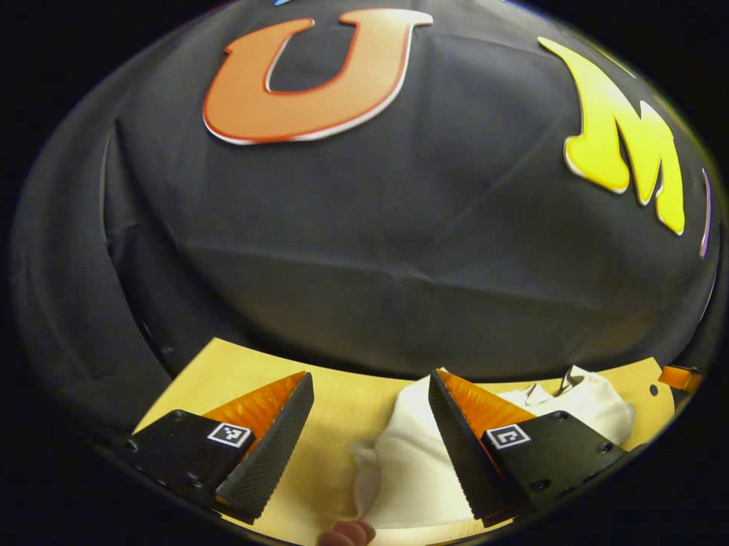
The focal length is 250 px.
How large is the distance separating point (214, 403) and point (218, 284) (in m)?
0.188

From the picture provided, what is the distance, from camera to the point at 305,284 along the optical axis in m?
0.280

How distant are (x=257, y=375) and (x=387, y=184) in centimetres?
31.1

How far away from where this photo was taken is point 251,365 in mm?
295

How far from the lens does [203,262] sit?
0.960ft

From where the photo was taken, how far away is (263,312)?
12.39 inches

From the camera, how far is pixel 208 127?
21.0 centimetres

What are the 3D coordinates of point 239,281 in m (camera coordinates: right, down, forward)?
(-0.168, 0.012, 0.297)

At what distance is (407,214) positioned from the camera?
0.228 meters

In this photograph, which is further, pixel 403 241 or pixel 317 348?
pixel 317 348

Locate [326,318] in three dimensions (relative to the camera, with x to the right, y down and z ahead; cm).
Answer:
(-4.9, 6.4, 29.7)

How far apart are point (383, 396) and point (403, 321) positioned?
0.388 feet

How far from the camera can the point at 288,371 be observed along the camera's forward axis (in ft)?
0.977

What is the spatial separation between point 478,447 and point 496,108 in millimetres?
296

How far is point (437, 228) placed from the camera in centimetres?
22.7

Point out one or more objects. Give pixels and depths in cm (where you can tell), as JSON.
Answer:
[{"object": "wooden table", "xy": [335, 409], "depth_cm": 24.6}, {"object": "crumpled white garment", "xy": [403, 470]}]

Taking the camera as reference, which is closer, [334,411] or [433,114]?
[433,114]
